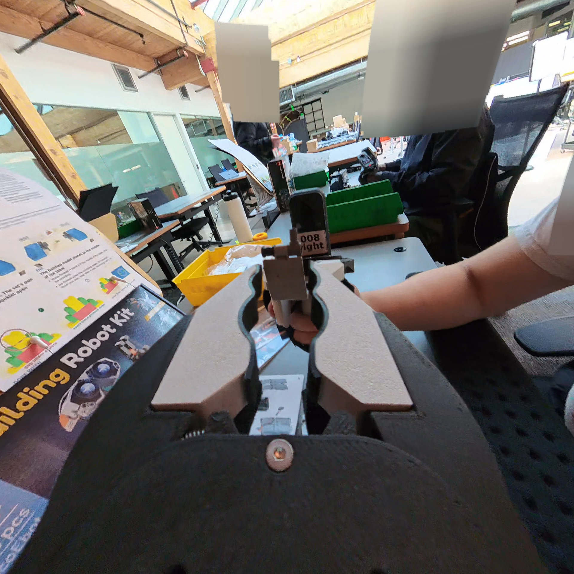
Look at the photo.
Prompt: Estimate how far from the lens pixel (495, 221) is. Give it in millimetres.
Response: About 1060mm

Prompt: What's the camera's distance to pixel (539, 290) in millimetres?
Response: About 336mm

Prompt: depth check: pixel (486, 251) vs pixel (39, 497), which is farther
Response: Pixel (486, 251)

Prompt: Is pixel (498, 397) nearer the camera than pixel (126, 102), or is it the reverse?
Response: Pixel (498, 397)

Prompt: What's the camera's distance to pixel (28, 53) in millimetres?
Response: About 3373mm

